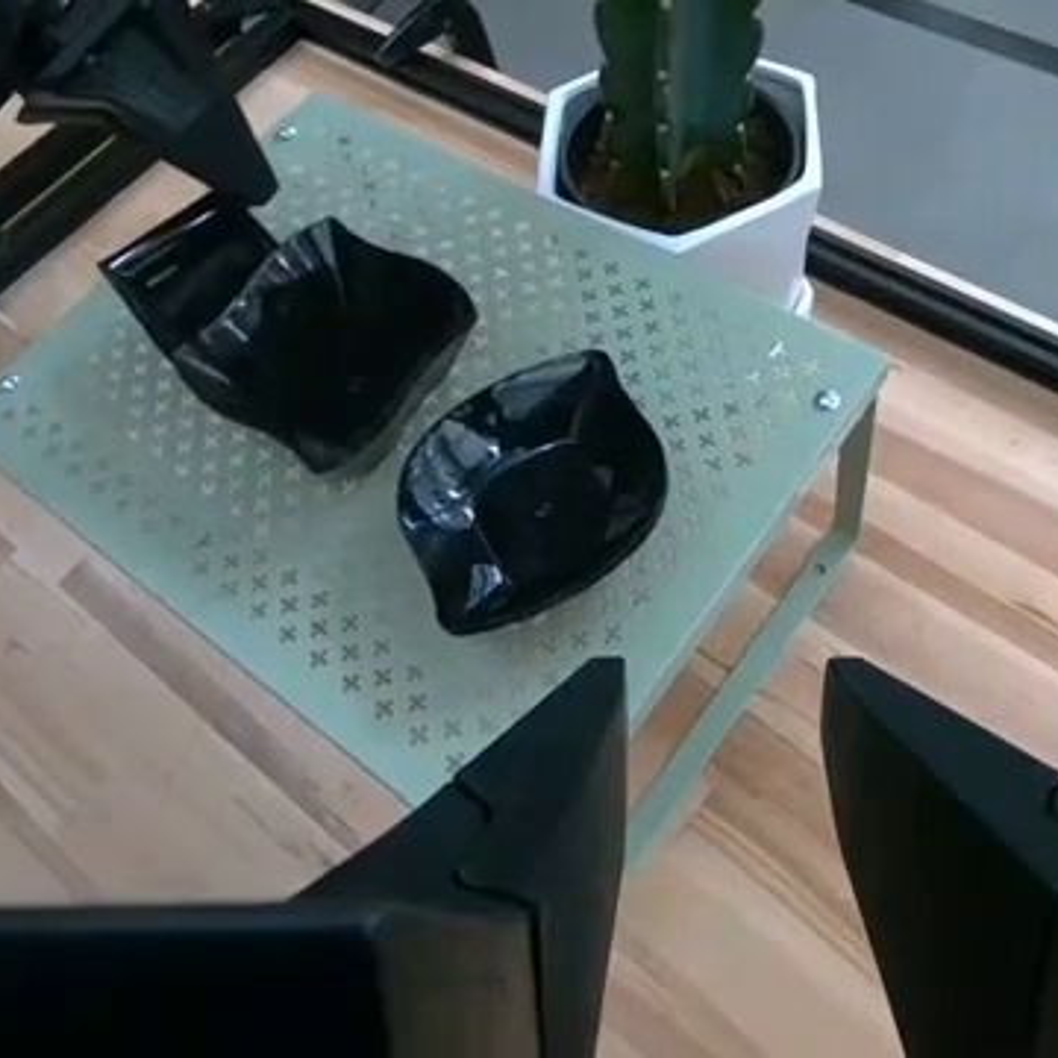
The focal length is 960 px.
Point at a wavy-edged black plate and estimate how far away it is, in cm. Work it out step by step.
Pixel: (533, 474)
Edges: (413, 550), (655, 429)
Size in pixels = √((655 - 413)² + (550 - 429)²) = 271 px
Real size ≈ 9.0 cm
Depth = focal length × real size / size in pixels = 960 × 9.0 / 271 = 31.9 cm
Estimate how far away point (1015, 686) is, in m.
0.447
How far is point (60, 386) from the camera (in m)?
0.400
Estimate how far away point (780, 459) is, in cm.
34.3
